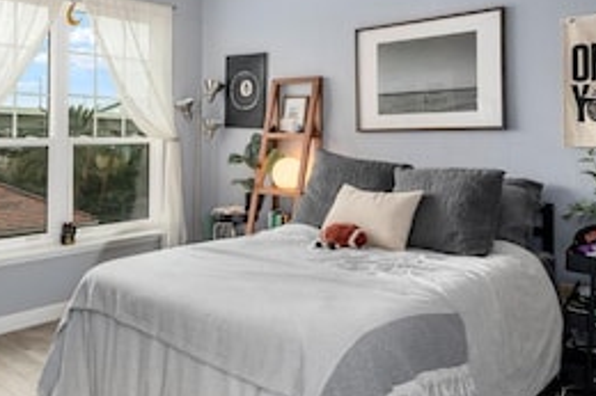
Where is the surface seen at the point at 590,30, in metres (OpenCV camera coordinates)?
(1.49, -0.87, 3.22)

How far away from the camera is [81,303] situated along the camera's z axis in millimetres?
2586

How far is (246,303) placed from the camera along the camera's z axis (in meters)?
2.18

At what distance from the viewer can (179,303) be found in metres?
2.26

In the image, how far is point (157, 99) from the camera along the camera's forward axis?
15.4 ft

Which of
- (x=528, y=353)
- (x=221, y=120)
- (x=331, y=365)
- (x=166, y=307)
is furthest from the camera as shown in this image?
(x=221, y=120)

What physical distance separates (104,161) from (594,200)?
3.19m

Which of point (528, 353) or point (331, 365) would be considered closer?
point (331, 365)

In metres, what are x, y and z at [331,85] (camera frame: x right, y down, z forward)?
(0.22, -0.80, 4.31)

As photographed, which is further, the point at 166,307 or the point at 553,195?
the point at 553,195

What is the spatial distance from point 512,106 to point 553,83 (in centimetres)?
25

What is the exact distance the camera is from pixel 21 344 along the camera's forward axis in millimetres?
3765

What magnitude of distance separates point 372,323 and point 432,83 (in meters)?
2.19

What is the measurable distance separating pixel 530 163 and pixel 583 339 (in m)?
0.92

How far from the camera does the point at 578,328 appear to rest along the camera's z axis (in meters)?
3.20

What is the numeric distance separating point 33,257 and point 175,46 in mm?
1938

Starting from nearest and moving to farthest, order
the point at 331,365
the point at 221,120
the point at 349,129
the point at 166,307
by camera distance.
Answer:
the point at 331,365 < the point at 166,307 < the point at 349,129 < the point at 221,120

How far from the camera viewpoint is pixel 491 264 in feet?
9.35

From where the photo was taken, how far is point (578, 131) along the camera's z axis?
10.9 ft

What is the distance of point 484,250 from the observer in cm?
303

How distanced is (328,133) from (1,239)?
2282 mm

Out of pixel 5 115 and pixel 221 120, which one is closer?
pixel 5 115

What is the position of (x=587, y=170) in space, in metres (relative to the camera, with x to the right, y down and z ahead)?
(1.48, -0.16, 3.30)
